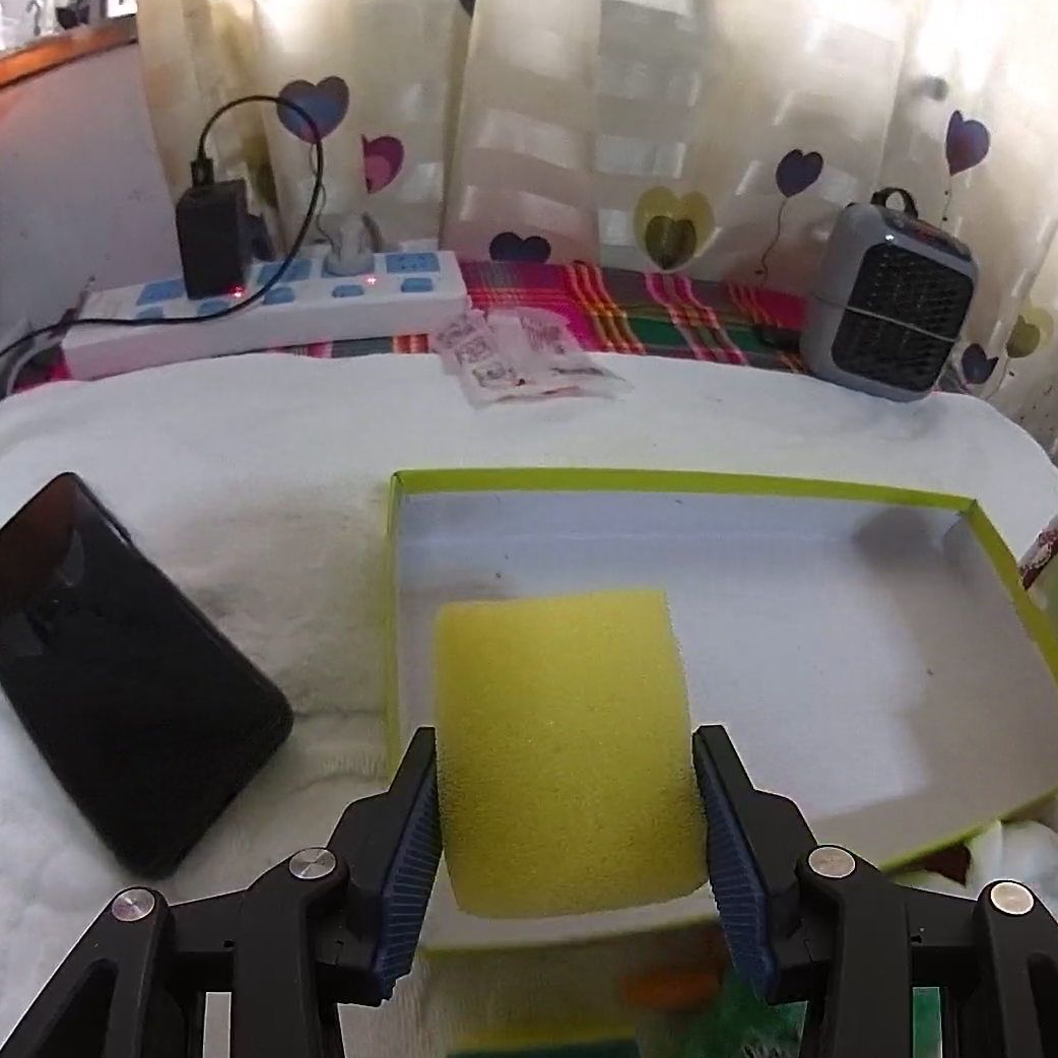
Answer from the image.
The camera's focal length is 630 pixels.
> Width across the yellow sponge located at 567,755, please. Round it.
4 centimetres
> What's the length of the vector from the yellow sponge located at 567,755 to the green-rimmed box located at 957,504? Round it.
26 centimetres
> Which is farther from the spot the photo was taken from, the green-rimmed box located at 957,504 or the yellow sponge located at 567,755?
the green-rimmed box
